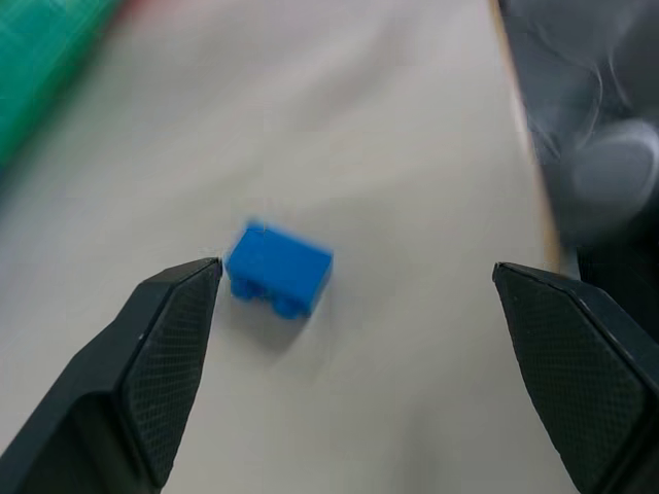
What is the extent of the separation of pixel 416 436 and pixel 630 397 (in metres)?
0.07

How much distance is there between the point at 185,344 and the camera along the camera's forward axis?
2.99 inches

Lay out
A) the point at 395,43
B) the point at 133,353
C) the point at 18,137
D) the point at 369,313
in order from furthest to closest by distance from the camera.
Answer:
the point at 395,43 > the point at 18,137 > the point at 369,313 > the point at 133,353

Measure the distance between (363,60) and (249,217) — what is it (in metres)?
0.11

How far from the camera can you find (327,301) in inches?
5.81

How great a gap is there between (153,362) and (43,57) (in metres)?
0.17

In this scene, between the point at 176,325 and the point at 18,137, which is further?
the point at 18,137

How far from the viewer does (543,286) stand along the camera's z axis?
0.08 m

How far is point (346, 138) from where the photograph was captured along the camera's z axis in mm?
185

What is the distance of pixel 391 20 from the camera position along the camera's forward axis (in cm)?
23.0

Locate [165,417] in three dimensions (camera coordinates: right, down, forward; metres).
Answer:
(-0.027, 0.028, 0.067)

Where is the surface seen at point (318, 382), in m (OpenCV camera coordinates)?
(-0.003, 0.044, 0.133)

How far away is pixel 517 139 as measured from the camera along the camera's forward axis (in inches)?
7.22

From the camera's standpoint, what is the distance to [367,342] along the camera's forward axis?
13.9 cm

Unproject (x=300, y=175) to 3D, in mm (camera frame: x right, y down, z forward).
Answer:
(-12, -31, 174)

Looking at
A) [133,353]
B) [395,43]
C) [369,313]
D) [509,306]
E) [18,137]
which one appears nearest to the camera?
[133,353]

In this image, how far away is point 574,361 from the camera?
6.9 cm

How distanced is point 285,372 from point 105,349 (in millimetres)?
80

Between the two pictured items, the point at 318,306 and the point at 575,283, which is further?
the point at 318,306

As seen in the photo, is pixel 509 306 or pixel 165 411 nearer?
pixel 165 411

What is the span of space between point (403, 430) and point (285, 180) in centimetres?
10.6

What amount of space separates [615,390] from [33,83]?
21.1 centimetres

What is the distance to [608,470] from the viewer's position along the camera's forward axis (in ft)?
0.20
